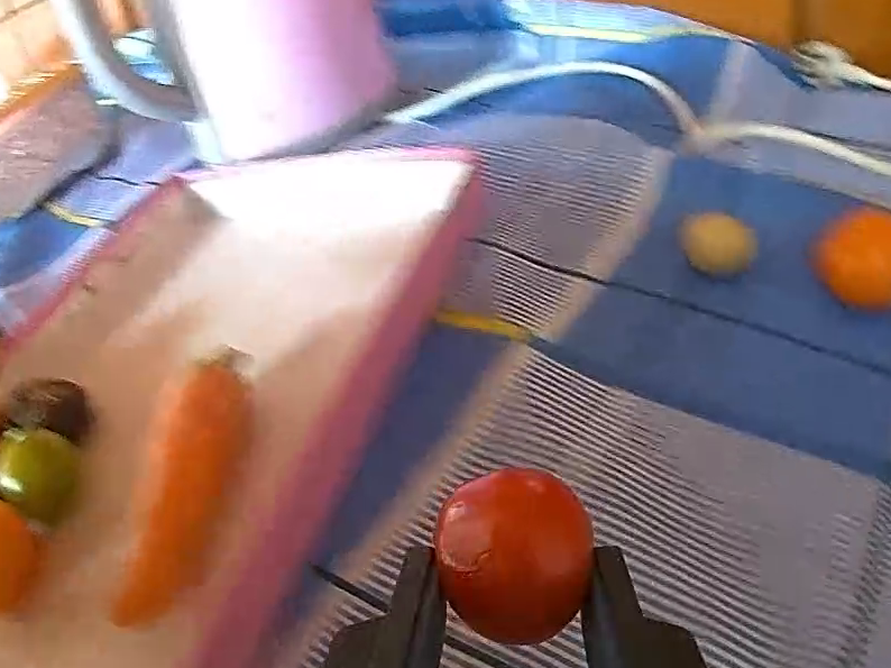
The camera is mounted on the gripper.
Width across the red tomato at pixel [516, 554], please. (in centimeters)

Somewhere near 2.7 centimeters.

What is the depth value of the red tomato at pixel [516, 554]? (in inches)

4.3 inches from the camera.

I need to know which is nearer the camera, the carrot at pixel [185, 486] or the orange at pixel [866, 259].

I'd say the carrot.

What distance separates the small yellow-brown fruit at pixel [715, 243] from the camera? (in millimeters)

Its depth is about 261 millimeters.

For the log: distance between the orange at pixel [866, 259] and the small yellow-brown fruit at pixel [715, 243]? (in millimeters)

61 millimeters or so.

